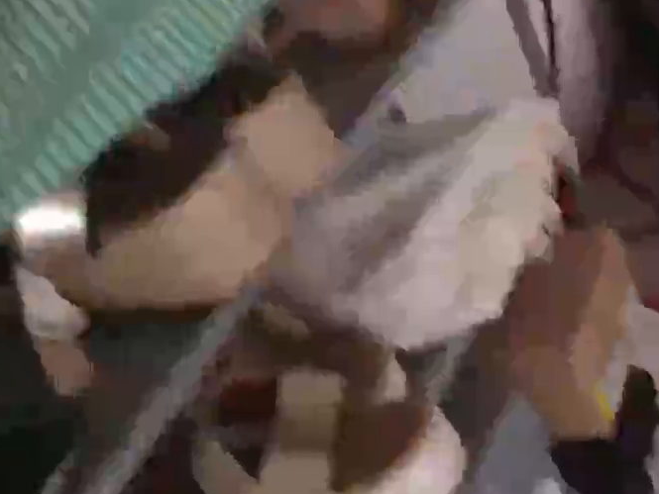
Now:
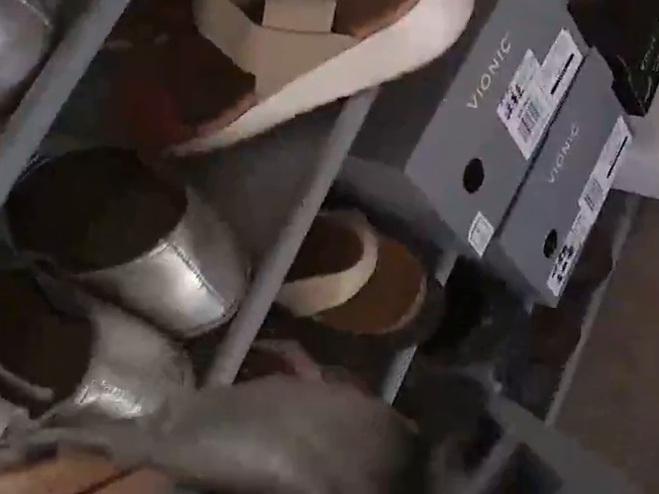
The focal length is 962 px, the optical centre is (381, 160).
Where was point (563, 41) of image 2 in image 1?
[548, 490]
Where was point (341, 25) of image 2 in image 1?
[336, 483]
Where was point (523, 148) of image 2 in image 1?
out of view
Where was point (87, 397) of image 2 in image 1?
out of view
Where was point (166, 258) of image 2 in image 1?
out of view
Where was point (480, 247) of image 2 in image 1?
out of view
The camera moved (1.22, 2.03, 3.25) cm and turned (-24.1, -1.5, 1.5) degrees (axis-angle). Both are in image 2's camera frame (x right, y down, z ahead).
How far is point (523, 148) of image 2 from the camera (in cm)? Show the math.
Same point in image 1: out of view, so can't triangulate
Depth by eye ≈ 65.6 cm
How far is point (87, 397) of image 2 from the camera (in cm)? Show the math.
Same point in image 1: out of view, so can't triangulate
Depth by eye ≈ 41.7 cm
